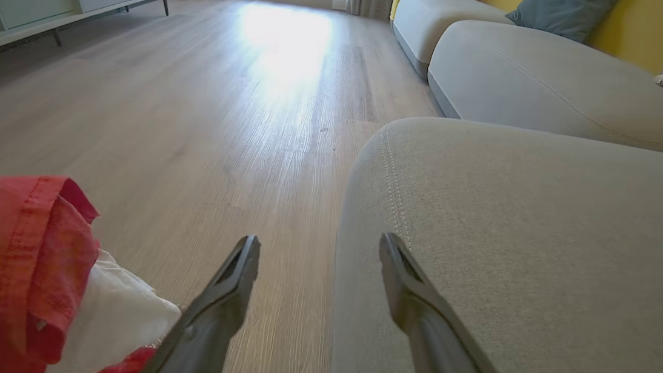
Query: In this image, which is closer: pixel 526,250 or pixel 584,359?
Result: pixel 584,359
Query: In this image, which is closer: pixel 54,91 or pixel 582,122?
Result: pixel 582,122
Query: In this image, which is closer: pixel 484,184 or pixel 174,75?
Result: pixel 484,184
